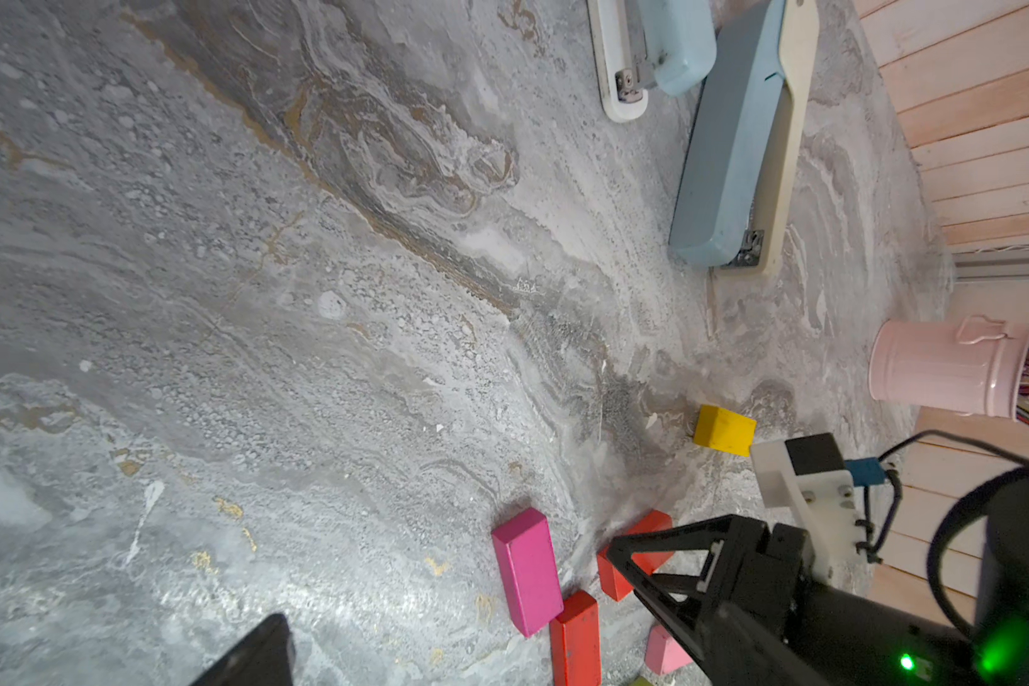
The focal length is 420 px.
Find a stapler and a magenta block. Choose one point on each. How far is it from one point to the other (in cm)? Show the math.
Stapler: at (741, 161), depth ≈ 24.1 cm
Magenta block: at (522, 536), depth ≈ 22.0 cm
Gap in the image plane ≈ 23.0 cm
Depth gap = 24.1 − 22.0 = 2.1 cm
Distance = √(gap in the image plane² + depth gap²) = √(23.0² + 2.1²) = 23.1 cm
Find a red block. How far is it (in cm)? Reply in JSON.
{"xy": [577, 625], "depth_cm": 25.1}
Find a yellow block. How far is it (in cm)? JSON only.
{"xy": [724, 428], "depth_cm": 30.5}
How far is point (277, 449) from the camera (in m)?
0.164
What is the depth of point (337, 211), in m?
0.163
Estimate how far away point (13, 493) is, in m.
0.127
